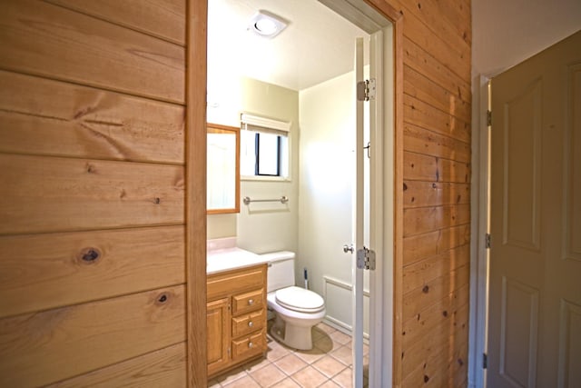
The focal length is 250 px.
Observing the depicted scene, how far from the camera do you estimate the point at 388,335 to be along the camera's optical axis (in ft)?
3.61

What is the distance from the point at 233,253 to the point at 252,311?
0.54m

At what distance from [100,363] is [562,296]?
189 cm

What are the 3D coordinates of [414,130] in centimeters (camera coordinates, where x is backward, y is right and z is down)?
(-122, 60, -31)

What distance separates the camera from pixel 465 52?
5.48 feet

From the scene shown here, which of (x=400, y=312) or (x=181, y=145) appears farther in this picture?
(x=400, y=312)

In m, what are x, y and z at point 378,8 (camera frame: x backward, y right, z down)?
(-1.01, 0.35, -0.75)

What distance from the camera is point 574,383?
1185 millimetres

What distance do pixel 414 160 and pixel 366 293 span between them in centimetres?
115

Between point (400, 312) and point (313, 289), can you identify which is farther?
point (313, 289)

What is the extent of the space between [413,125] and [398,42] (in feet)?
1.23

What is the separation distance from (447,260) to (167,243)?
153 centimetres

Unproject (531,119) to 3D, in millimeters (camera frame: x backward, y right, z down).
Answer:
(-1410, 1359, -420)

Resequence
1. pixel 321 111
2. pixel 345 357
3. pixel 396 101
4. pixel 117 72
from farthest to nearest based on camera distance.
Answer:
pixel 321 111, pixel 345 357, pixel 396 101, pixel 117 72

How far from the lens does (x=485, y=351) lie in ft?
5.62

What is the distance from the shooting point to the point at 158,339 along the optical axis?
0.57m

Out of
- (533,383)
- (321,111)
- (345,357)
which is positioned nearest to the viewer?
(533,383)

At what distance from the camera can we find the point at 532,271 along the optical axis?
4.57 ft

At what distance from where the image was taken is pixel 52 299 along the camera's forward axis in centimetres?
46

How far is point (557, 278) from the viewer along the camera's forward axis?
1261mm

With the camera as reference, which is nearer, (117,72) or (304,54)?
(117,72)

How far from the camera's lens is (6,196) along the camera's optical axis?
1.40 feet

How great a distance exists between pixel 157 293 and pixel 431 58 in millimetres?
1632
